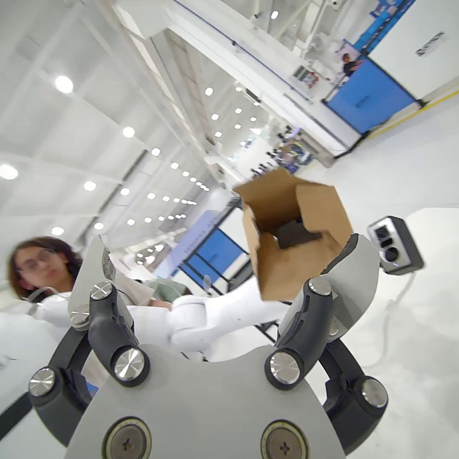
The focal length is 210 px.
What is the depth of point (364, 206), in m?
2.235
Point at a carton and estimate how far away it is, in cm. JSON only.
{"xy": [296, 224], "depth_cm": 19.2}
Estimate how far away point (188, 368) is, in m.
0.059
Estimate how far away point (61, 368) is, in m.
0.070
